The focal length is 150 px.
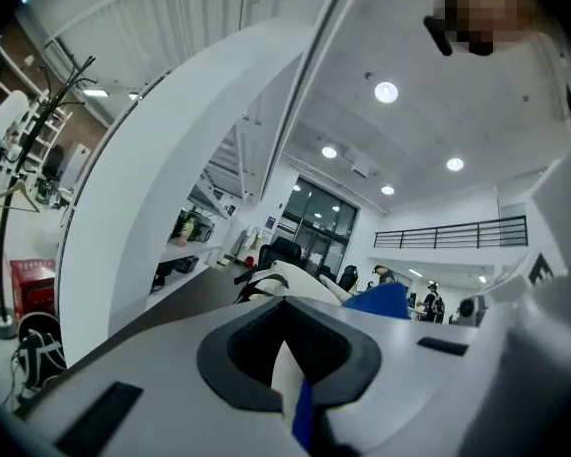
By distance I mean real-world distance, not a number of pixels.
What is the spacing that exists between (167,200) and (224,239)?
5223 mm

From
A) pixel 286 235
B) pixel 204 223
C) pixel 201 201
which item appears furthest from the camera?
pixel 286 235

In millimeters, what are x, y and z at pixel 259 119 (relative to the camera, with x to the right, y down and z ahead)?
(-377, -1612, 1917)

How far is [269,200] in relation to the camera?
5878mm

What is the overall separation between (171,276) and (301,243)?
542.9cm

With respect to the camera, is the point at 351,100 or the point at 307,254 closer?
the point at 351,100

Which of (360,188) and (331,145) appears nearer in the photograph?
(331,145)

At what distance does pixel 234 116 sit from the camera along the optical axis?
0.513 m

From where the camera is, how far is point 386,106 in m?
3.219

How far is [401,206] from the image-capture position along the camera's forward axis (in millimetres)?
6131

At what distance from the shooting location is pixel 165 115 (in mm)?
292

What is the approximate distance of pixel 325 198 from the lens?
6.795 meters

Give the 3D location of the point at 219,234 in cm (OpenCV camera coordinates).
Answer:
(-238.7, 22.4, 519.2)

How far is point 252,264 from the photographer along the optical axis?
547.3 centimetres

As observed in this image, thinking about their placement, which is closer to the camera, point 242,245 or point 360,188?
point 242,245

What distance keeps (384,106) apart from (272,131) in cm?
415.2

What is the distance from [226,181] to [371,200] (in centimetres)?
754.4

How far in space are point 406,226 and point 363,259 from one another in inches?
92.77

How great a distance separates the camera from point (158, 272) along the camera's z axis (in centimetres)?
101.4

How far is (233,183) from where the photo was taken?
5.981 ft

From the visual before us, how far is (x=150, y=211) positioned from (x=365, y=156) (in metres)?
6.574

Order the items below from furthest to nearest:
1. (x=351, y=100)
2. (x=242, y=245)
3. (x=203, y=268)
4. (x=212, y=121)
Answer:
1. (x=242, y=245)
2. (x=351, y=100)
3. (x=203, y=268)
4. (x=212, y=121)

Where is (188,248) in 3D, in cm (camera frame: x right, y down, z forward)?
(-73.2, 15.5, 102.0)
